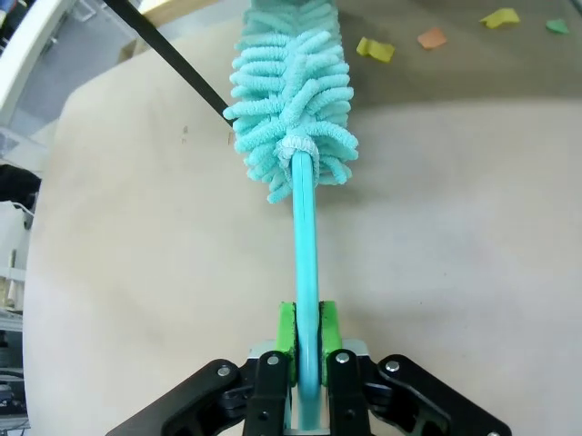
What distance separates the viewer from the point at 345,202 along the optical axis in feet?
0.82

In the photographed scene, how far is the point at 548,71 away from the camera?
0.698ft

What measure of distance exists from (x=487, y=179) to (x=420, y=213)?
0.202 ft

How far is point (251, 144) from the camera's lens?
0.16 m

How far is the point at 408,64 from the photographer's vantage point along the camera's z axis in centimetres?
26.4

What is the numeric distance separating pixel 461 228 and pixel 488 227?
2.1 cm

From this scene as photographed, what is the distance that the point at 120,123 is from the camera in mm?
377

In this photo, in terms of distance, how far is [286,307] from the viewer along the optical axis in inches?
5.42

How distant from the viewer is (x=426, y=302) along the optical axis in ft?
0.70

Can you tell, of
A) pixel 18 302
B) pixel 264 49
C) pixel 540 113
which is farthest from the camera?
pixel 18 302

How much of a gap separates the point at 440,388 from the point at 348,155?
11.4 centimetres

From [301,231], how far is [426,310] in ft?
0.42

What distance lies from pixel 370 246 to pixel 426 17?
246 millimetres

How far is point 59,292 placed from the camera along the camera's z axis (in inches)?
13.59

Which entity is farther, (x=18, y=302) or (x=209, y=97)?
(x=18, y=302)

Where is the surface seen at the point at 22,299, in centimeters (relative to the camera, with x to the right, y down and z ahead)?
(-179.3, 49.7, 163.5)

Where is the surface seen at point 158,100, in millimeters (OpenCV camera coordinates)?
(-160, -152, 359)

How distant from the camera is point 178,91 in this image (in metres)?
0.35

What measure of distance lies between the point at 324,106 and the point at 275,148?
32 millimetres

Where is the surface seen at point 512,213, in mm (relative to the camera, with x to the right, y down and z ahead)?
(165, -9, 205)

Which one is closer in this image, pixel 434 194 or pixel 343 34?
pixel 434 194

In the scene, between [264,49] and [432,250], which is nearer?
[264,49]

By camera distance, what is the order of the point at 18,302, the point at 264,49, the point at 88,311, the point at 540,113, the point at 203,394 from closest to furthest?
the point at 203,394, the point at 264,49, the point at 540,113, the point at 88,311, the point at 18,302
